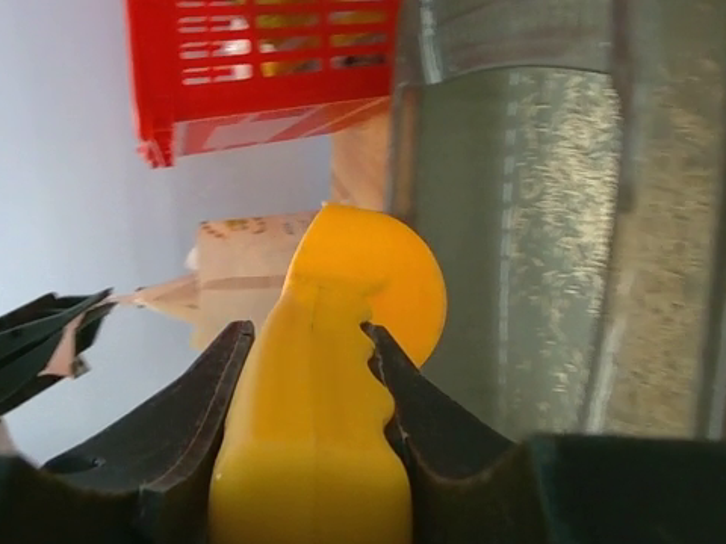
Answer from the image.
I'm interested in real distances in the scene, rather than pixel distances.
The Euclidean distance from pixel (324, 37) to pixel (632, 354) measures thirty-one centimetres.
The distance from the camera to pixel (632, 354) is twenty-one centimetres.
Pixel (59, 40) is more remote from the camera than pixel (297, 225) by thirty-one centimetres.
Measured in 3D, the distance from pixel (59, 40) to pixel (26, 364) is fifty-one centimetres.
